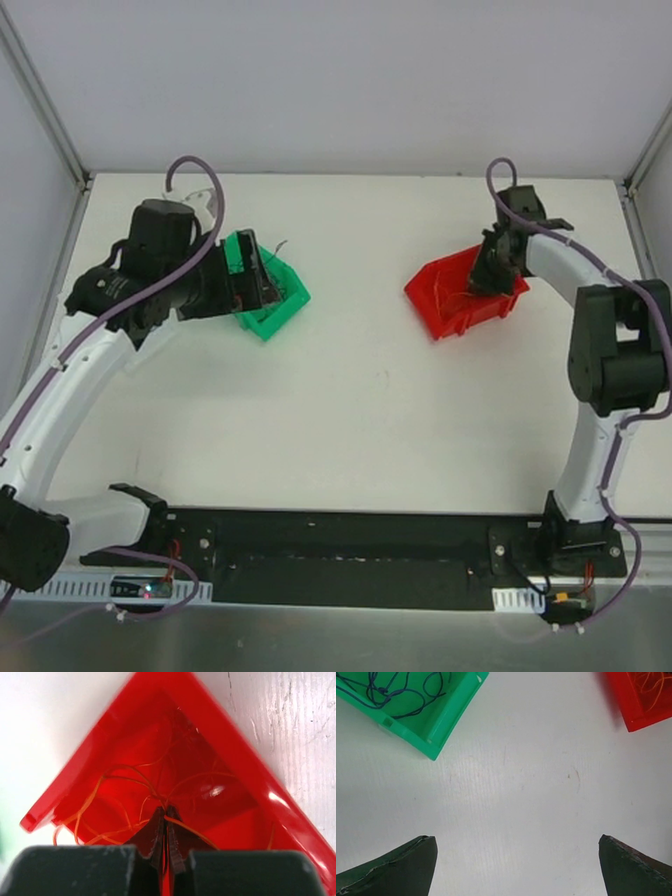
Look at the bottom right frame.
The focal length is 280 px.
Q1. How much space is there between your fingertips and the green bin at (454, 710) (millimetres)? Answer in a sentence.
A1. The separation between the fingertips and the green bin at (454, 710) measures 207 mm.

